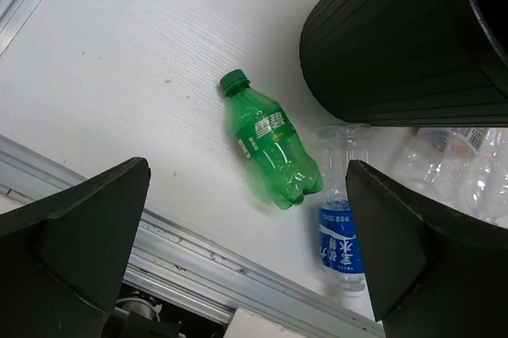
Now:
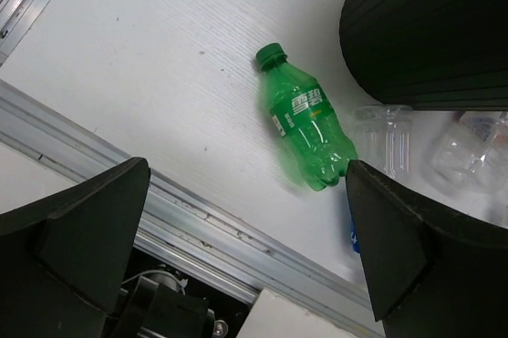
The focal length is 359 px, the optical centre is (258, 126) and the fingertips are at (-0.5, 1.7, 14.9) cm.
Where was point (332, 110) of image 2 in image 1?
[294, 132]
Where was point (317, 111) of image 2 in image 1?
[280, 134]
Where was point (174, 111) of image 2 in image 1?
[143, 139]
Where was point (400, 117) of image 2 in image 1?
[359, 135]
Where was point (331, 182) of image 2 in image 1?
[296, 201]
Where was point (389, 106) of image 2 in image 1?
[349, 124]
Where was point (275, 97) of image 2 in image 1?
[241, 121]
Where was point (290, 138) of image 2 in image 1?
[255, 160]
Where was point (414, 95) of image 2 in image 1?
[372, 114]
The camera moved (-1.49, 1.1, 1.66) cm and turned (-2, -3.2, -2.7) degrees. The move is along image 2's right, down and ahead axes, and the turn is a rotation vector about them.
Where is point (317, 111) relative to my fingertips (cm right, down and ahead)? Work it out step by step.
Same point in image 1: (280, 134)
Lens distortion: small
Without the rotation = (280, 134) rotated by (2, 3.2, 2.7) degrees = (300, 123)
Disparity in x = 300 - 317 = -17 px
Pixels from centre = 300 - 258 = 42 px
Depth = (focal length * move right - pixels from centre * move ahead) / disparity = (359 * (-1.49) - 42 * 1.66) / (-17) = (-534.91 - 69.72) / (-17) = -604.63 / (-17) = 35.6 cm
Right of the camera = (x - centre x) * depth / focal length = (317 - 258) * 35.6 / 359 = 5.9 cm
Down from the camera = (y - centre y) * depth / focal length = (111 - 126) * 35.6 / 359 = -1.5 cm
From the fingertips = (right, down, depth) - fingertips = (5.9, -1.5, 35.6) - (-0.5, 1.7, 14.9) = (6.4, -3.2, 20.7) cm
Between the fingers? no
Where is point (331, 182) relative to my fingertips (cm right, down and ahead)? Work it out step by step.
Same point in image 1: (296, 201)
Lens distortion: small
Without the rotation = (296, 201) rotated by (2, 3.2, 2.7) degrees = (313, 191)
Disparity in x = 313 - 331 = -18 px
Pixels from centre = 313 - 258 = 55 px
Depth = (focal length * move right - pixels from centre * move ahead) / disparity = (359 * (-1.49) - 55 * 1.66) / (-18) = (-534.91 - 91.3) / (-18) = -626.21 / (-18) = 34.8 cm
Right of the camera = (x - centre x) * depth / focal length = (331 - 258) * 34.8 / 359 = 7.1 cm
Down from the camera = (y - centre y) * depth / focal length = (182 - 126) * 34.8 / 359 = 5.4 cm
From the fingertips = (right, down, depth) - fingertips = (7.1, 5.4, 34.8) - (-0.5, 1.7, 14.9) = (7.6, 3.7, 19.9) cm
Between the fingers? no
